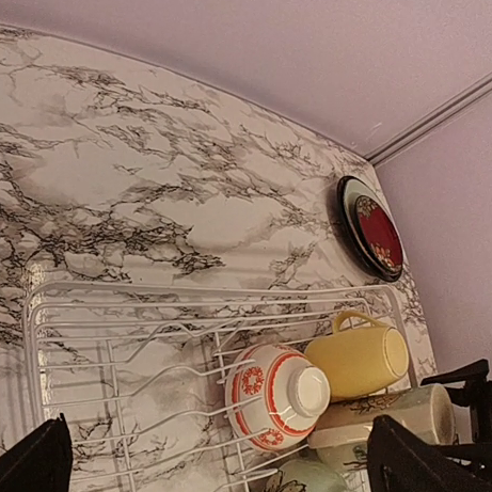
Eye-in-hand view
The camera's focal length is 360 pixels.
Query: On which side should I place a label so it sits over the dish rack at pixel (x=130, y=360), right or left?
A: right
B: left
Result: B: left
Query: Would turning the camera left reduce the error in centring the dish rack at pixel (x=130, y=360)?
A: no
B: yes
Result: B: yes
